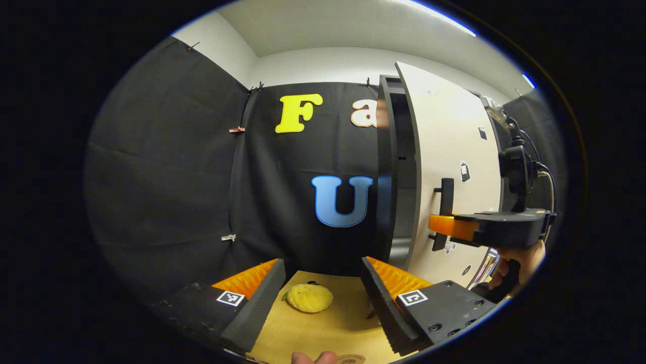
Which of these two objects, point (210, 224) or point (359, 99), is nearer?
point (210, 224)

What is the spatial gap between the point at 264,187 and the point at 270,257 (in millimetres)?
492

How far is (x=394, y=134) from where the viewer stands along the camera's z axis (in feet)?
1.14

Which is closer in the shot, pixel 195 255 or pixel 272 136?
pixel 195 255

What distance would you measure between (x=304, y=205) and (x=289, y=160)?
0.29 m

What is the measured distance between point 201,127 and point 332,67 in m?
1.00

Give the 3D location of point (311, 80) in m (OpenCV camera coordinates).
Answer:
(-0.076, -0.836, 0.920)

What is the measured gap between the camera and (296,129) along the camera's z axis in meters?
0.88

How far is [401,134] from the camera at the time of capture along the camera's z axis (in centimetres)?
60.4

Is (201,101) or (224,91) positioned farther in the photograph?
(224,91)

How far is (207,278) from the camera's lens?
1.810 feet

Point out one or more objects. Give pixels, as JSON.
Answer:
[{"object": "door", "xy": [449, 167]}, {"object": "table", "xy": [333, 328]}, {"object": "coaster", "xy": [352, 359]}]

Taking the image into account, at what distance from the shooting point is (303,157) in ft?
2.83

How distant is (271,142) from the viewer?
0.89 m

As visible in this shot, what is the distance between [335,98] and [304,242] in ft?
3.28

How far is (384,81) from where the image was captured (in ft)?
1.19

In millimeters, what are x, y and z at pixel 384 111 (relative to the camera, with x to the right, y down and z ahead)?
(177, -233, 388)

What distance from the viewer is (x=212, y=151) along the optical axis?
70.3cm
